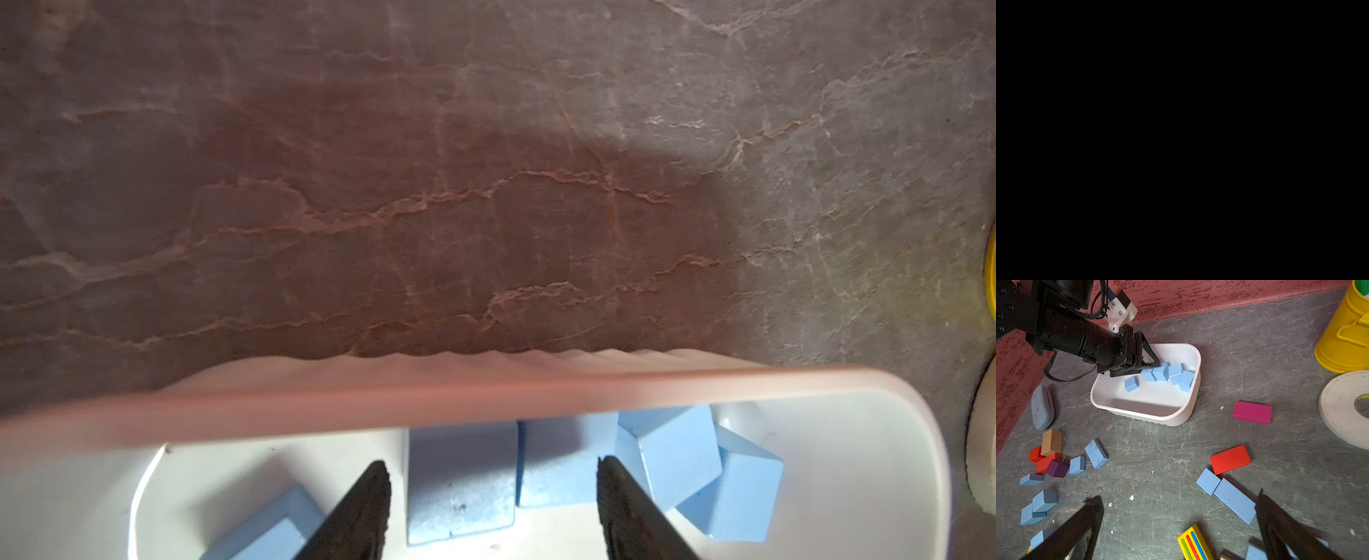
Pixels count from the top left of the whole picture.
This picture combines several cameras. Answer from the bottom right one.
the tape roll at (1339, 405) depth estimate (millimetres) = 246
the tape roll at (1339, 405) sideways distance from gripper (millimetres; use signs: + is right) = 252
